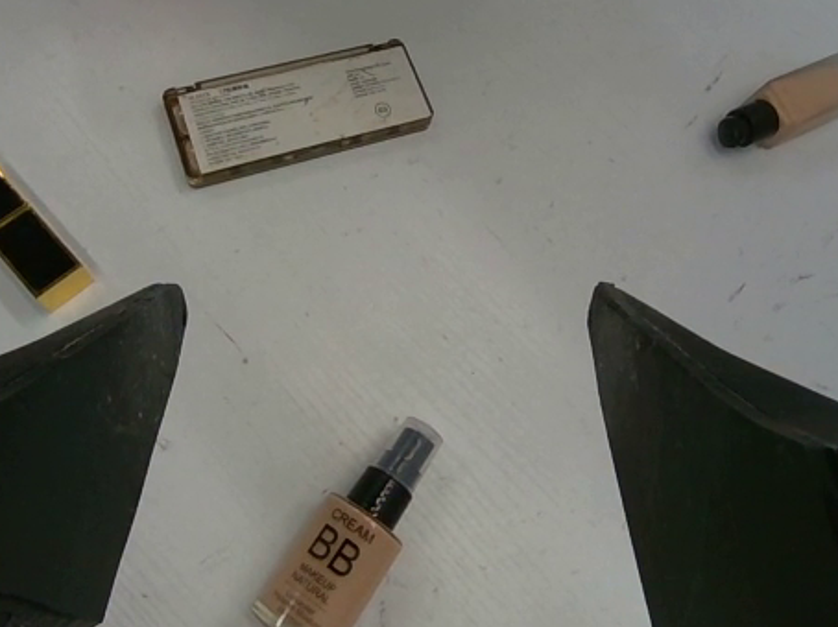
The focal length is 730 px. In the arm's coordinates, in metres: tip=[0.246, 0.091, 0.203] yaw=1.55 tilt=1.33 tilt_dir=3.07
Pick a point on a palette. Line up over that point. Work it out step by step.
Palette: pixel (298, 111)
Spot straight below the gripper: (314, 440)
Offset right in the picture: about -0.020 m
Offset up in the picture: about 0.157 m
Picture right, in the arm's axes = (cos(yaw), sin(yaw)) = (cos(1.55), sin(1.55)) = (0.021, 1.000)
Picture up, in the arm's axes = (-sin(yaw), cos(yaw)) = (-1.000, 0.021)
Move = offset right * picture right + offset up * picture up = -0.020 * (0.021, 1.000) + 0.157 * (-1.000, 0.021) = (-0.157, -0.017) m
Target = tip + move = (0.246, 0.091) + (-0.157, -0.017) = (0.089, 0.074) m
Length of the move = sqrt((-0.157)^2 + (-0.017)^2) = 0.158 m
Already lined up (within 0.02 m)? 0.158 >= 0.02, so no
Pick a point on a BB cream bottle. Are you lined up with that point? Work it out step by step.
BB cream bottle: pixel (333, 556)
Spot straight below the gripper: (314, 440)
Offset right in the picture: about 0.007 m
Offset up in the picture: about -0.047 m
Picture right, in the arm's axes = (cos(yaw), sin(yaw)) = (cos(1.55), sin(1.55)) = (0.021, 1.000)
Picture up, in the arm's axes = (-sin(yaw), cos(yaw)) = (-1.000, 0.021)
Move = offset right * picture right + offset up * picture up = 0.007 * (0.021, 1.000) + (-0.047) * (-1.000, 0.021) = (0.047, 0.006) m
Target = tip + move = (0.246, 0.091) + (0.047, 0.006) = (0.293, 0.097) m
Length of the move = sqrt(0.047^2 + 0.006^2) = 0.047 m
Lined up (within 0.02 m)? 0.047 >= 0.02, so no
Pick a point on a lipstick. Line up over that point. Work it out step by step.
Lipstick: pixel (10, 227)
Spot straight below the gripper: (314, 440)
Offset right in the picture: about -0.137 m
Offset up in the picture: about 0.078 m
Picture right, in the arm's axes = (cos(yaw), sin(yaw)) = (cos(1.55), sin(1.55)) = (0.021, 1.000)
Picture up, in the arm's axes = (-sin(yaw), cos(yaw)) = (-1.000, 0.021)
Move = offset right * picture right + offset up * picture up = -0.137 * (0.021, 1.000) + 0.078 * (-1.000, 0.021) = (-0.081, -0.135) m
Target = tip + move = (0.246, 0.091) + (-0.081, -0.135) = (0.165, -0.044) m
Length of the move = sqrt((-0.081)^2 + (-0.135)^2) = 0.157 m
Already lined up (within 0.02 m)? 0.157 >= 0.02, so no
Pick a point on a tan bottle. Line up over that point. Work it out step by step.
Tan bottle: pixel (794, 100)
Spot straight below the gripper: (314, 440)
Offset right in the picture: about 0.251 m
Offset up in the picture: about 0.187 m
Picture right, in the arm's axes = (cos(yaw), sin(yaw)) = (cos(1.55), sin(1.55)) = (0.021, 1.000)
Picture up, in the arm's axes = (-sin(yaw), cos(yaw)) = (-1.000, 0.021)
Move = offset right * picture right + offset up * picture up = 0.251 * (0.021, 1.000) + 0.187 * (-1.000, 0.021) = (-0.182, 0.255) m
Target = tip + move = (0.246, 0.091) + (-0.182, 0.255) = (0.064, 0.346) m
Length of the move = sqrt((-0.182)^2 + 0.255^2) = 0.313 m
Already lined up (within 0.02 m)? 0.313 >= 0.02, so no
